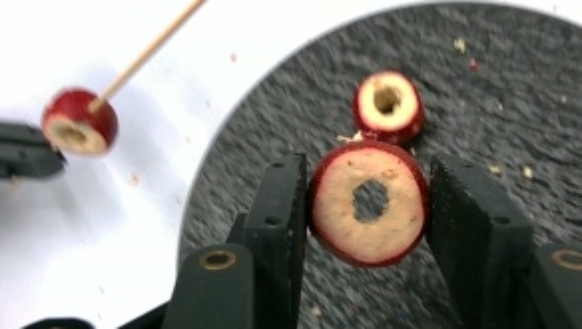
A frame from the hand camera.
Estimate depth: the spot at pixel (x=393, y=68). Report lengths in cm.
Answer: 19.5
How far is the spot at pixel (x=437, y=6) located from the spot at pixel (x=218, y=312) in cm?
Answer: 17.6
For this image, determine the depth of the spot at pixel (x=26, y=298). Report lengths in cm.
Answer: 26.3
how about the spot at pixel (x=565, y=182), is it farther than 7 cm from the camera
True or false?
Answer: True.
